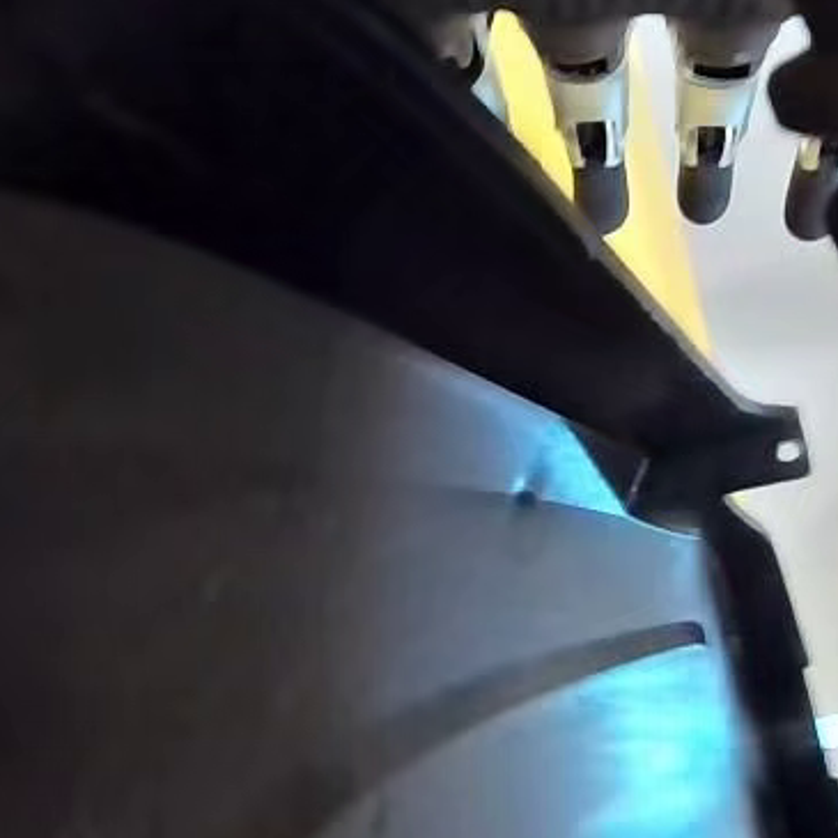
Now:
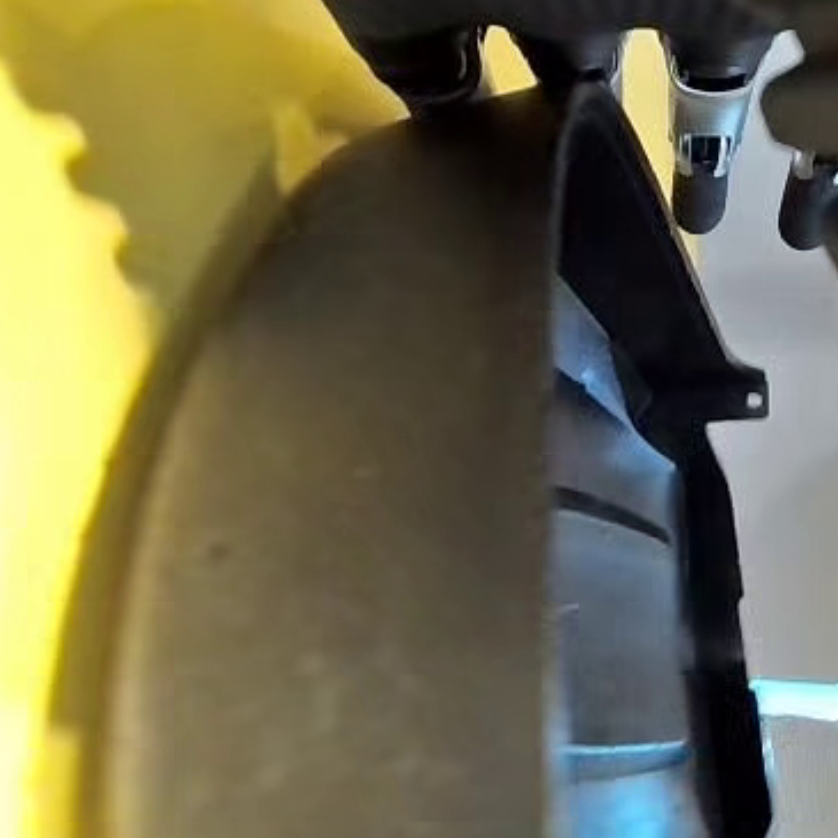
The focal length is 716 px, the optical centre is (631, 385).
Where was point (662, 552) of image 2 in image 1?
[697, 666]
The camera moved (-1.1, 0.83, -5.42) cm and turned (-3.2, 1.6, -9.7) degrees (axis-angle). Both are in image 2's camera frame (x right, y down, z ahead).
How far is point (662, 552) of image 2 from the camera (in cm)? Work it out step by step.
Match in image 1: (697, 666)
Lens distortion: small
Without the rotation = (697, 666) rotated by (3.2, -1.6, 9.7) degrees = (632, 626)
Disparity in y = 626 - 552 = 74 px
Pixels from centre = 626 - 385 = 241 px
Depth = (focal length × move down - pixels from centre × move ahead) / disparity = (716 × 0.83 - 241 × (-5.42)) / 74 = (594.28 - (-1306.22)) / 74 = 1900.5 / 74 = 25.7 cm
